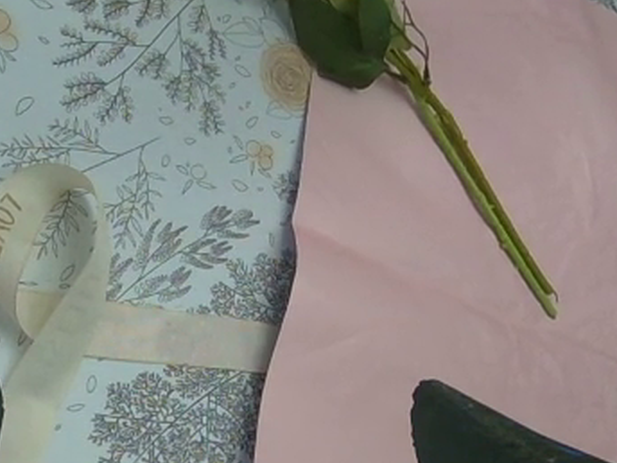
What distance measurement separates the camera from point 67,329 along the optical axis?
0.28 metres

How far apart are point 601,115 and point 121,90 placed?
380mm

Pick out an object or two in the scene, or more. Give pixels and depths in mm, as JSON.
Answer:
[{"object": "cream ribbon", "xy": [49, 302], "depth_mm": 288}]

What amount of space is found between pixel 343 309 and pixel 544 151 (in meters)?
0.22

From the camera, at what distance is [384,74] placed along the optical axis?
0.44 metres

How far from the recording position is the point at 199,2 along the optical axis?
0.37 meters

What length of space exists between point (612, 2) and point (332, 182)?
343 millimetres

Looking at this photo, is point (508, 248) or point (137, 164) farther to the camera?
point (508, 248)

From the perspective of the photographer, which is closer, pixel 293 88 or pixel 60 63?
pixel 60 63

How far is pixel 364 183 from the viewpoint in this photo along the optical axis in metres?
0.41

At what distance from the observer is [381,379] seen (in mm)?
383

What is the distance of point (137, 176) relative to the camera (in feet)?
1.08

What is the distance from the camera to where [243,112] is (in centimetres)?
37.3

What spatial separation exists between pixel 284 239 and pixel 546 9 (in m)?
0.30

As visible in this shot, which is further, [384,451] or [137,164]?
[384,451]

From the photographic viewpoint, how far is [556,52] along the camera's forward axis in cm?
54.5

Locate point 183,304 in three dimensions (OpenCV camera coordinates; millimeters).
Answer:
(-59, 34, 328)

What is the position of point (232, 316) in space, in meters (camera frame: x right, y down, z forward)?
(-0.037, 0.042, 0.342)
